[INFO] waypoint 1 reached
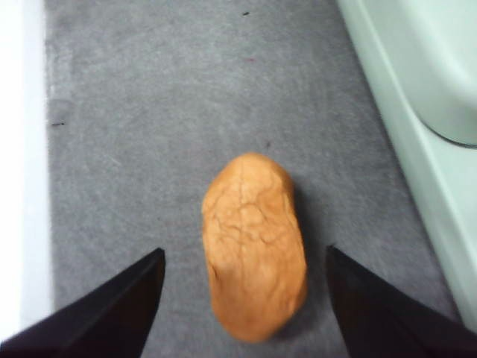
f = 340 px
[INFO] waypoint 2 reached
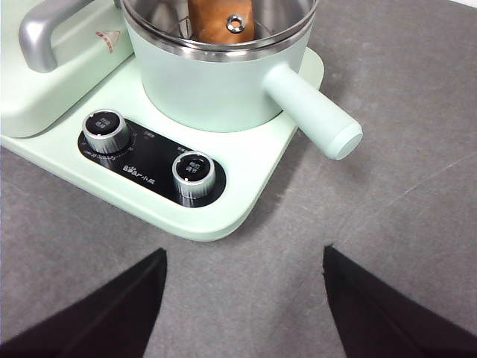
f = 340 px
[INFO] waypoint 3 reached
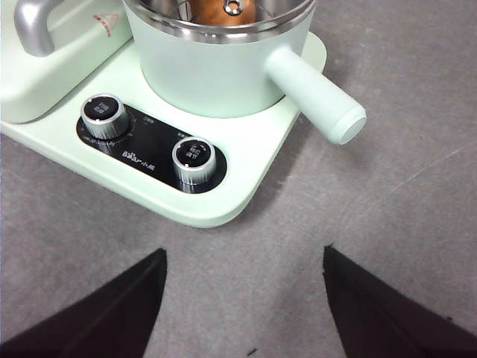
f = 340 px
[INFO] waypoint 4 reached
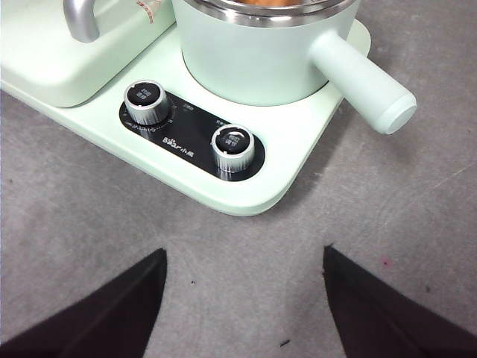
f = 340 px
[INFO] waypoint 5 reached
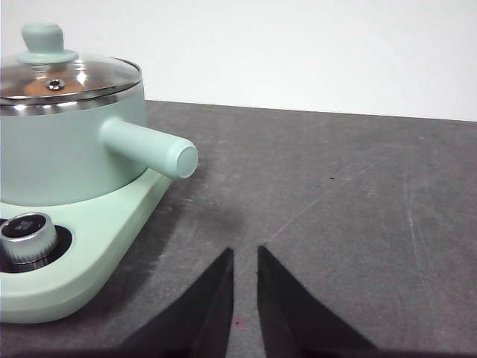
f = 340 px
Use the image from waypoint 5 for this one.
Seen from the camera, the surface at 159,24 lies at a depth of sixty-eight centimetres.
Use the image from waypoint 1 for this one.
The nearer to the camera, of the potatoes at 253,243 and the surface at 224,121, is the potatoes at 253,243.
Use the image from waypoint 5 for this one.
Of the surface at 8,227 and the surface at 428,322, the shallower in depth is the surface at 8,227.
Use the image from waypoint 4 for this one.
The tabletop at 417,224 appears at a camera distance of thirty centimetres.
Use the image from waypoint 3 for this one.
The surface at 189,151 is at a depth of twenty-six centimetres.
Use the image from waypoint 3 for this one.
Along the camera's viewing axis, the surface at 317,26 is forty-seven centimetres out.
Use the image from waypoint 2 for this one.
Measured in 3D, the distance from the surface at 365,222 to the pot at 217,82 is twenty centimetres.
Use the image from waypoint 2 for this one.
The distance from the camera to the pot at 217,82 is twenty-six centimetres.
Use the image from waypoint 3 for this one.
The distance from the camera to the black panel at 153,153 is twenty-seven centimetres.
